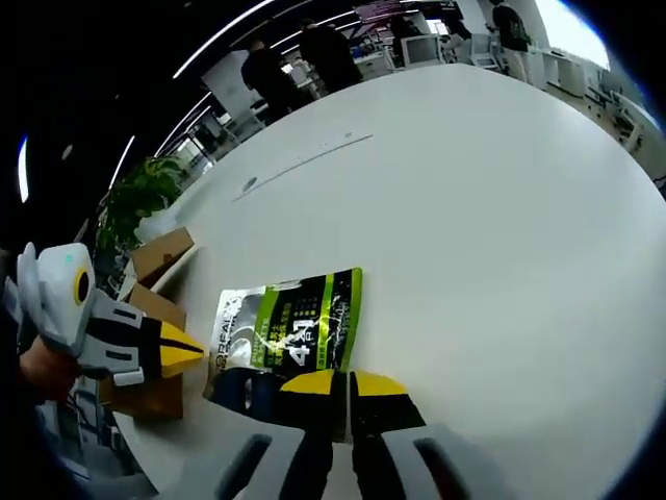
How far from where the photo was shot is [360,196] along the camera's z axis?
0.217 meters

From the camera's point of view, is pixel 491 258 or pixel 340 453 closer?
pixel 340 453

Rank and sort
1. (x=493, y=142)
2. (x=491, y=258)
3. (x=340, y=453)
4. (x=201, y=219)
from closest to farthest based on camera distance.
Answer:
(x=340, y=453)
(x=491, y=258)
(x=493, y=142)
(x=201, y=219)

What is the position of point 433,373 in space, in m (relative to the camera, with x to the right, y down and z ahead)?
(0.051, 0.060, 0.107)

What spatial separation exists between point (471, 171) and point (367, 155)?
0.450 ft

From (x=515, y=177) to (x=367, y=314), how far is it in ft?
0.602

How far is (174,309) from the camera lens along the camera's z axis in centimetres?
23.0

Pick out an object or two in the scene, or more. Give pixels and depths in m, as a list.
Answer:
- pouch [287, 334]: 0.158 m
- table [469, 207]: 0.153 m
- box [156, 260]: 0.225 m

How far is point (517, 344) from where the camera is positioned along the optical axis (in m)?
0.091

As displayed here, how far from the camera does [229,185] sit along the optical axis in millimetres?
483

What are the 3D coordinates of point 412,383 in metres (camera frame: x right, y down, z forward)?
(0.040, 0.066, 0.108)

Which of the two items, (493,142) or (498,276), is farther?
(493,142)

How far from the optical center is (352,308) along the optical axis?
148 mm

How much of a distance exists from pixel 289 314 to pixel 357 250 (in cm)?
7.5

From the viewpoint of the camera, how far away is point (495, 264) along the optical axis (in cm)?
12.1

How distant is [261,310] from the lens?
0.603ft

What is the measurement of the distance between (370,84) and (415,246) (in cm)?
71.4

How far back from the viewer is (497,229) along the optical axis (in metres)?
0.132
